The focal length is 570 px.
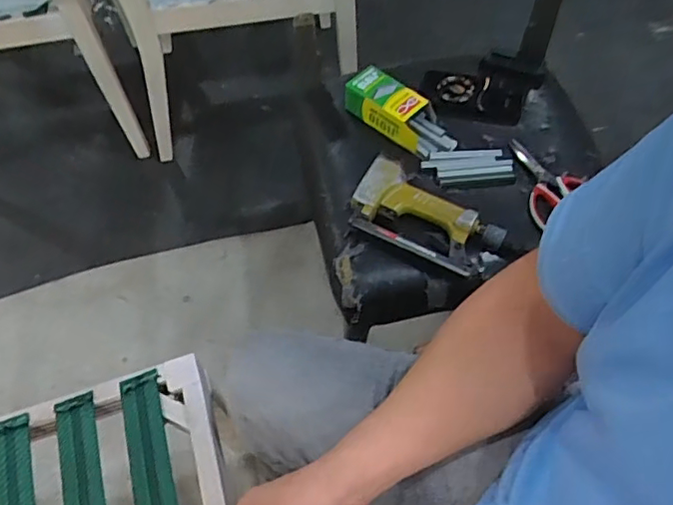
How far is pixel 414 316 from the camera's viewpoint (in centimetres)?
78.4

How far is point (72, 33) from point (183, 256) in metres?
0.526

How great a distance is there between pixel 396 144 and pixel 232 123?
775 mm

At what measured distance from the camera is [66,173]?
148.9cm

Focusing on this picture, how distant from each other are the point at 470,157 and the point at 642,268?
56.1cm

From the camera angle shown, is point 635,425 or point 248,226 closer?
point 635,425

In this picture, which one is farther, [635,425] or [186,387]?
[186,387]

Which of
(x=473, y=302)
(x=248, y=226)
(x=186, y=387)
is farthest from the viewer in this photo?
(x=248, y=226)

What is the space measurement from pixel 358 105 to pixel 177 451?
723 millimetres

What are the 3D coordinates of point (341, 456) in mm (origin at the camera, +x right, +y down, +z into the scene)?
(5, 168, 466)

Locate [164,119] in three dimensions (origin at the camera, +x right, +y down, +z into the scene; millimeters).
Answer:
(-439, -340, 1445)

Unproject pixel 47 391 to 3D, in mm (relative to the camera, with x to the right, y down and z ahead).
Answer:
(-589, 284, 1154)

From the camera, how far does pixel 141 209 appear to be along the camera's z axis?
147.2 centimetres

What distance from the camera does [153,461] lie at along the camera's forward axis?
0.666 meters

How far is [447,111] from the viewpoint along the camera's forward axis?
2.908 feet

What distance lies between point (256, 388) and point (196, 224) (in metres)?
0.924

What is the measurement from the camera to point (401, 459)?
0.464 meters

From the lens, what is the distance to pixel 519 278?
43.9 centimetres

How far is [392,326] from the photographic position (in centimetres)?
78.8

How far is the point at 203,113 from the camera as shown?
1531 mm

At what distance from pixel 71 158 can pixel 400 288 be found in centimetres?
111.8

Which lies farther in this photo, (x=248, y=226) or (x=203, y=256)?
(x=248, y=226)

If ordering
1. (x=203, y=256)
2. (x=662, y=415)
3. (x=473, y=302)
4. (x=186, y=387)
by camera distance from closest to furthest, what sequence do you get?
1. (x=662, y=415)
2. (x=473, y=302)
3. (x=186, y=387)
4. (x=203, y=256)
